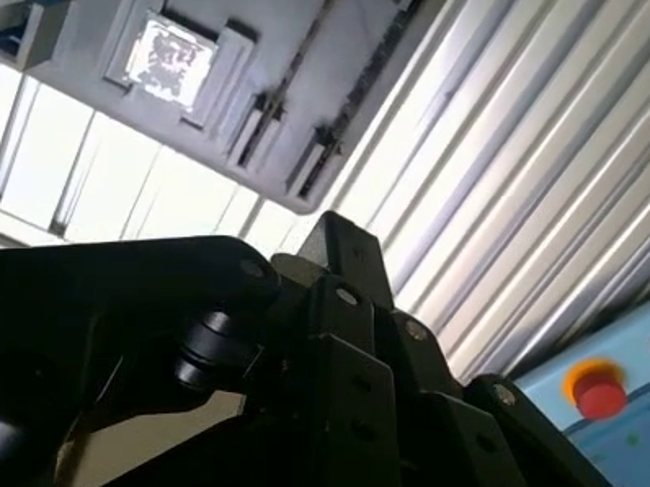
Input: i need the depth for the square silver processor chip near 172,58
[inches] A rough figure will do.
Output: 12 in
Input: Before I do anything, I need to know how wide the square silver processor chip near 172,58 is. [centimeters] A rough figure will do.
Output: 4 cm
